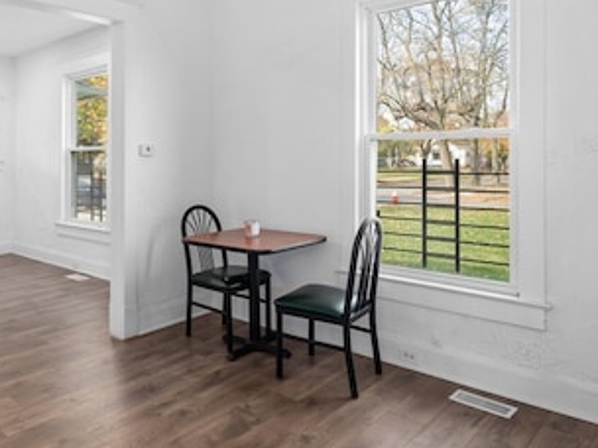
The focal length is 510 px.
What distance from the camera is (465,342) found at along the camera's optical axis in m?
3.31

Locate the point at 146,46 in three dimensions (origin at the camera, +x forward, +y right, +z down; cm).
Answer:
(376, -120, -139)

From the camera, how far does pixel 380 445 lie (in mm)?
2580

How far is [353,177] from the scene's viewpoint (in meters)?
3.63

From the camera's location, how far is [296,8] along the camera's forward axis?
12.5ft

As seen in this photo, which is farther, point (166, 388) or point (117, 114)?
point (117, 114)

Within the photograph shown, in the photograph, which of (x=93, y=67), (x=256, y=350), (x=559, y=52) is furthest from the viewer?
(x=93, y=67)

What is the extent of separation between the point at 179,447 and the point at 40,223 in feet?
16.7

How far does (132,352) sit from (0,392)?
913mm

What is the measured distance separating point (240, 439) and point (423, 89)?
239 centimetres

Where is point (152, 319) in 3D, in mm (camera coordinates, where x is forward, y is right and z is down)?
(3978, -1190, 753)

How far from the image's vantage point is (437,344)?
134 inches

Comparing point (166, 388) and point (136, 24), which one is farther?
point (136, 24)

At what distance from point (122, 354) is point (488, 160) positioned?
2.67 meters

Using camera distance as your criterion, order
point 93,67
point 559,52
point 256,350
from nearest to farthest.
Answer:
point 559,52 → point 256,350 → point 93,67

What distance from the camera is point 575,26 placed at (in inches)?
113

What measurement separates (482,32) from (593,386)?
2.02 metres

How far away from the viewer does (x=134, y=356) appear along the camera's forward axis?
3.43 meters

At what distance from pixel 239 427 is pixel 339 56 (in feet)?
8.14

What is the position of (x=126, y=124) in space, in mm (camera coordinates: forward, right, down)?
(3697, -1327, -758)

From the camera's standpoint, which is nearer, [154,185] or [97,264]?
[154,185]

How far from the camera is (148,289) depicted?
396cm

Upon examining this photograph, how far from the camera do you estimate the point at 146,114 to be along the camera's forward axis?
12.6 feet
